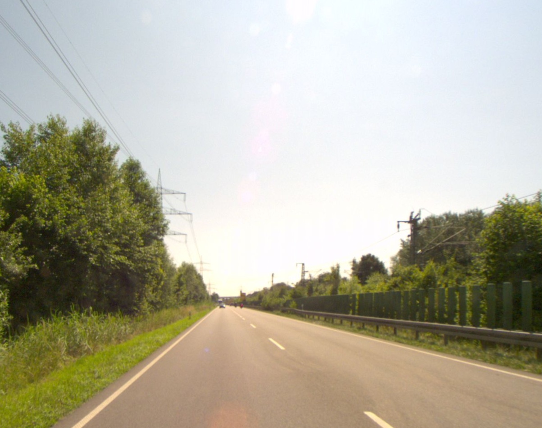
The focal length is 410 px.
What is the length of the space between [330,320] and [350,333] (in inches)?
336

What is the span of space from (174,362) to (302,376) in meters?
4.12

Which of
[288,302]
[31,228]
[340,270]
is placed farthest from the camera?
[288,302]

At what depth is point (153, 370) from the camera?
31.0 ft

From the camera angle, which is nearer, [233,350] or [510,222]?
[233,350]

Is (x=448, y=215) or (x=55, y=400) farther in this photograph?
(x=448, y=215)

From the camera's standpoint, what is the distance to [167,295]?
131 feet

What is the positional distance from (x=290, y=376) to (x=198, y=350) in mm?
5656

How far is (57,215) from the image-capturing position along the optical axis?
15955mm

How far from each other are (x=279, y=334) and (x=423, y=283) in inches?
316

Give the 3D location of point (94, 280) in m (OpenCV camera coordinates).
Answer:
(-9.33, 3.31, 20.34)

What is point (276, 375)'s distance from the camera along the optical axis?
889 cm

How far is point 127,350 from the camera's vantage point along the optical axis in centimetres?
1220

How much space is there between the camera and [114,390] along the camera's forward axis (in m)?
7.32

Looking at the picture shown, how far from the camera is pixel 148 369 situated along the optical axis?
9631mm

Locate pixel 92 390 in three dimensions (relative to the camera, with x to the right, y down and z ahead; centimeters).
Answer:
(-335, 320, 678)

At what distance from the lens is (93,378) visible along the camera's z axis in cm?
785

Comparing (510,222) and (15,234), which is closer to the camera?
(15,234)

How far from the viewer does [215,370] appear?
9574mm

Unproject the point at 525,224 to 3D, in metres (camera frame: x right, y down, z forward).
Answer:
(8.17, 0.51, 14.92)

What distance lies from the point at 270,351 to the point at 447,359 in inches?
206

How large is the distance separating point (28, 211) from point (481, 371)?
50.5ft

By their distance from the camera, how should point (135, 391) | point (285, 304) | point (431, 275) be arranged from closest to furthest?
point (135, 391) → point (431, 275) → point (285, 304)
